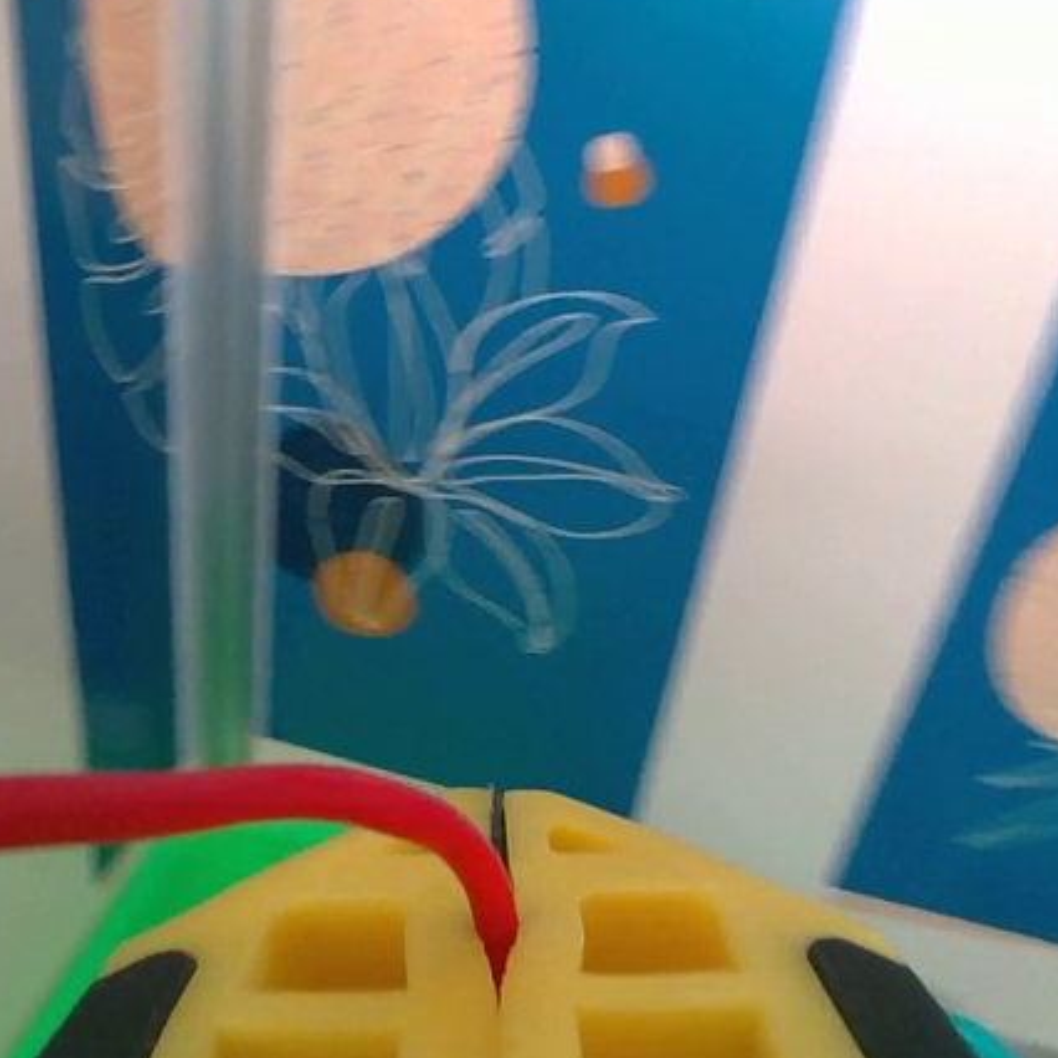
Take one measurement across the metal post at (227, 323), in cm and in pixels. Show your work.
True size ≈ 4.9 cm
Edges: (167, 323), (264, 324)
Apparent size = √((264 − 167)² + (324 − 323)²) = 97 px
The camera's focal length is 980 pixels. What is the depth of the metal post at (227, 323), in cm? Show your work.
Distance = focal length × true size ÷ apparent size = 980 × 4.9 ÷ 97 = 49.5 cm
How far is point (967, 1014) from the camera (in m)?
0.617
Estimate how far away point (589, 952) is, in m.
0.071
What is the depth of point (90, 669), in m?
0.480
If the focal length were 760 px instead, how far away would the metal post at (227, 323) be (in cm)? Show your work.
Distance = focal length × true size ÷ apparent size = 760 × 4.9 ÷ 97 = 38.4 cm
